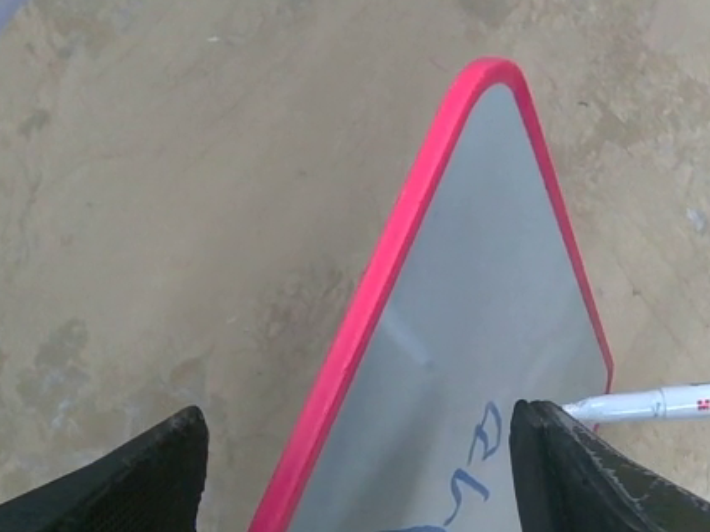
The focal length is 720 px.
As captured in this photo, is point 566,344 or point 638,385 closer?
point 566,344

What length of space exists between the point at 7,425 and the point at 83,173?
170mm

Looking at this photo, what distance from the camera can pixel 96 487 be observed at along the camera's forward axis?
0.10 metres

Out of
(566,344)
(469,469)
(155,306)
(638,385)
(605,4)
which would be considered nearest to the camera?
(469,469)

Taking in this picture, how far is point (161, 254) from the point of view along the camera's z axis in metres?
0.48

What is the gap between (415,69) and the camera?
1.653ft

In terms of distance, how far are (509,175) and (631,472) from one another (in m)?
0.10

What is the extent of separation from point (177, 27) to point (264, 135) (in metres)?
0.11

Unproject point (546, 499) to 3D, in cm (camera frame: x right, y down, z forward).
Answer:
(3.5, 4.2, 12.6)

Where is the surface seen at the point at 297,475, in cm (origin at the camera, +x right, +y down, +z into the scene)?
(-1.1, 4.0, 13.7)

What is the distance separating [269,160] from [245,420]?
0.567 ft

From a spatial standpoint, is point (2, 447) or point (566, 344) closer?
point (566, 344)

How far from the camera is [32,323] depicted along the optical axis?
0.47 metres

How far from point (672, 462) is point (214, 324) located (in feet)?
0.95

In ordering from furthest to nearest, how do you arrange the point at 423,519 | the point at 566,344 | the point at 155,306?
the point at 155,306, the point at 566,344, the point at 423,519

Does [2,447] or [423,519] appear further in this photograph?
[2,447]

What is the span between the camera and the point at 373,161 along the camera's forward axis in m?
0.48

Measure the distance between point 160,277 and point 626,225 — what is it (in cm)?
30.2

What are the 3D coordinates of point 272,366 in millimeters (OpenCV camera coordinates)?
(-50, 63, 448)

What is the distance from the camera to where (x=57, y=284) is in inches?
18.83

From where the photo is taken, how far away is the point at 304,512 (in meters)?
0.14

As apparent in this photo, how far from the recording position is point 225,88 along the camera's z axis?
0.51m

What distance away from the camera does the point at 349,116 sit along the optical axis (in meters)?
0.50
